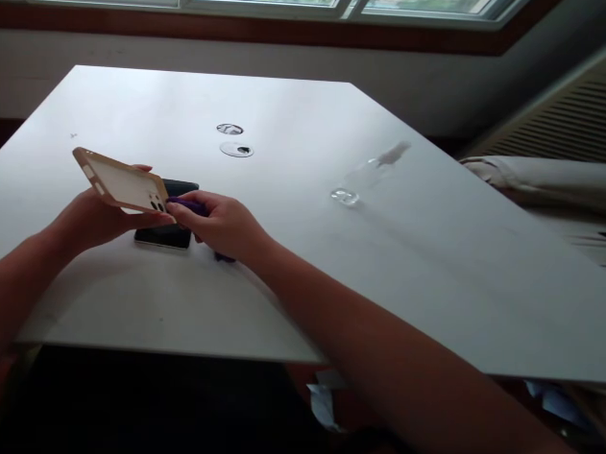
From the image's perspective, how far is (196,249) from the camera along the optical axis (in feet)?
1.28

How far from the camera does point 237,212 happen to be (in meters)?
0.34

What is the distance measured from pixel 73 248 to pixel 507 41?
8.334 feet

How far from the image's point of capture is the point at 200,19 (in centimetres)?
120.9

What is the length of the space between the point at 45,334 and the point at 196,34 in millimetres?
1786

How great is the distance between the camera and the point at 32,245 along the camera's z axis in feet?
0.75

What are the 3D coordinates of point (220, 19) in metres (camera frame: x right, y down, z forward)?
(-0.298, -1.297, 1.270)

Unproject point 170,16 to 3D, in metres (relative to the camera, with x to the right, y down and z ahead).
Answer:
(-0.498, -1.273, 1.123)

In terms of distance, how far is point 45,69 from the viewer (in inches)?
43.91

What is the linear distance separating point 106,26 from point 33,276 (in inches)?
64.72

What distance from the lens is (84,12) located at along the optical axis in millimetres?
889

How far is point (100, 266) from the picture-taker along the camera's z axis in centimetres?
30.4

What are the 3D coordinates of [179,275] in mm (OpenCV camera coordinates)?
(-131, 81, 350)

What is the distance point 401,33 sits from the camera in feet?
5.86

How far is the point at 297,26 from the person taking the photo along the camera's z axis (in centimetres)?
145.5

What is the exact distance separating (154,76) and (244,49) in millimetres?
1040
